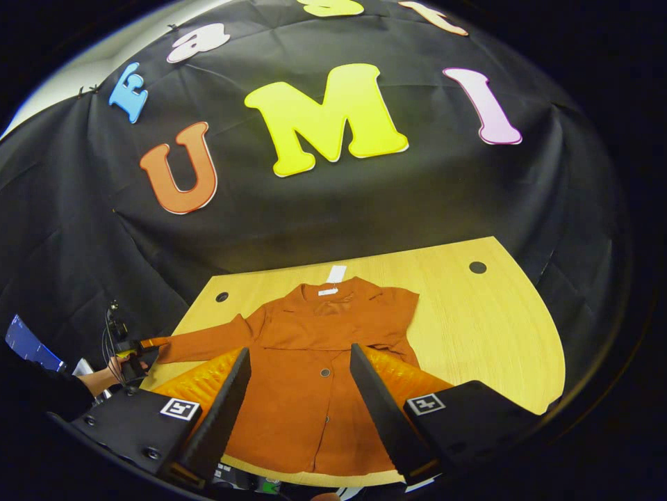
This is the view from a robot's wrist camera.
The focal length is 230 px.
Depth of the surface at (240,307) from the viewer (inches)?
25.4
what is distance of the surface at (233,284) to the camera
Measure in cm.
76.1
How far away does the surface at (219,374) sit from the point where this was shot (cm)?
9.6
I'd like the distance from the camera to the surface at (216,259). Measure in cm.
75.0
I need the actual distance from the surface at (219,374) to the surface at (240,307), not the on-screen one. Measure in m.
0.609
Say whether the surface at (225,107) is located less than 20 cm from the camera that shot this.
no
